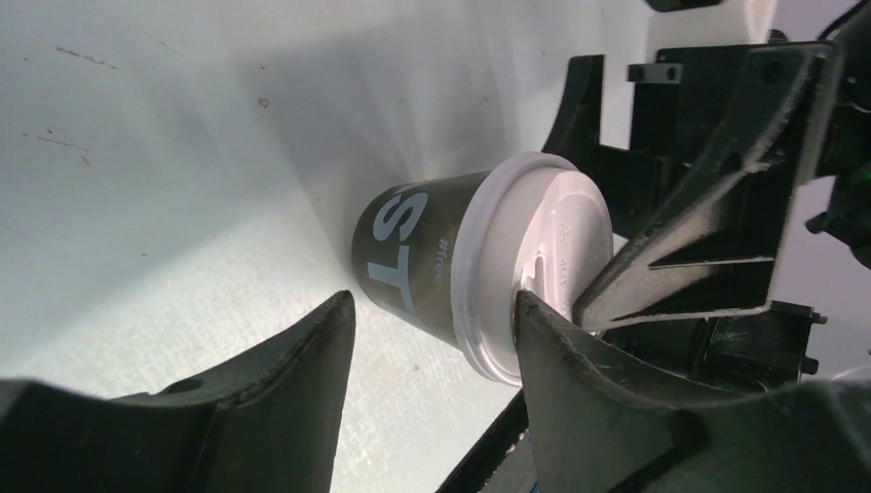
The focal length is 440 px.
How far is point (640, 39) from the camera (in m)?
0.426
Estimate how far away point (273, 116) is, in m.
0.184
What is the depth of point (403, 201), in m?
0.190
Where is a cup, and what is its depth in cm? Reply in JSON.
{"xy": [466, 238], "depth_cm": 14.0}
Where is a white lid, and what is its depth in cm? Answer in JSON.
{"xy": [533, 236], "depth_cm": 14.2}
